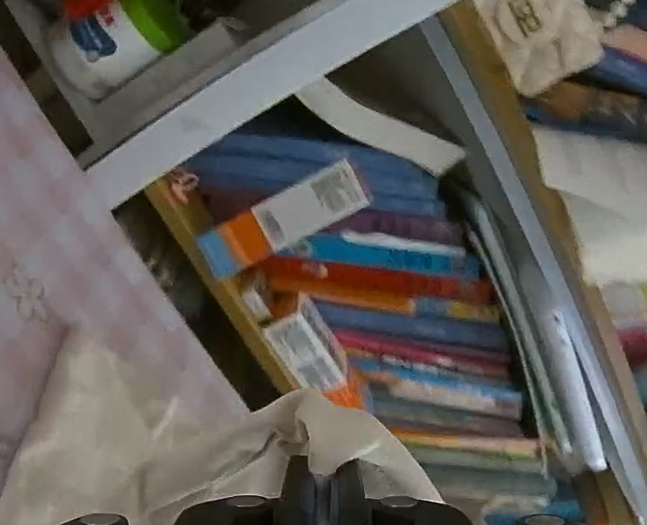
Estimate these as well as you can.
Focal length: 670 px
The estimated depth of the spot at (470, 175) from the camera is 615 millimetres.
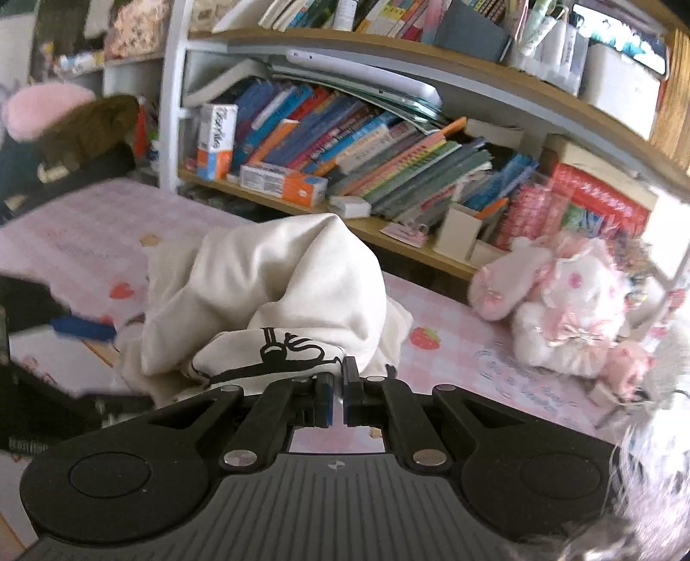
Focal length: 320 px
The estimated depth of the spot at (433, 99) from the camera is 375 millimetres.
